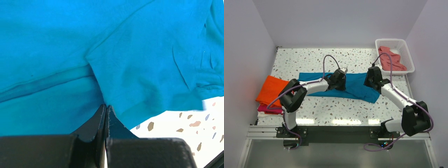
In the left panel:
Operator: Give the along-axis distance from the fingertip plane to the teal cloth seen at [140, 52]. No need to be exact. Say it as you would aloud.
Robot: three inches
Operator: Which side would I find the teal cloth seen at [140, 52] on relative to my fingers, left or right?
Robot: right
